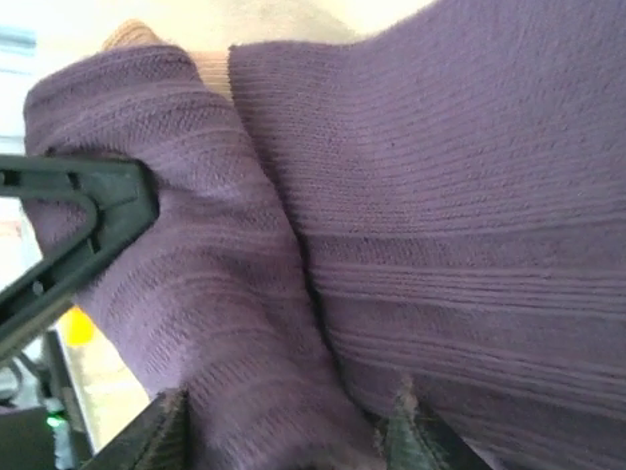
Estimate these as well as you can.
[INFO] point-to-point distance the surface at [38, 127]–the surface at [125, 131]: 26mm.
[INFO] farther object (the surface at [59, 149] | the surface at [454, 68]): The surface at [59, 149].
[INFO] the surface at [38, 127] depth value: 121mm.
[INFO] the surface at [125, 131] distance from lens: 113mm.
[INFO] the surface at [391, 115] depth: 107mm.
[INFO] d(the surface at [454, 68], the surface at [34, 63]): 534mm.
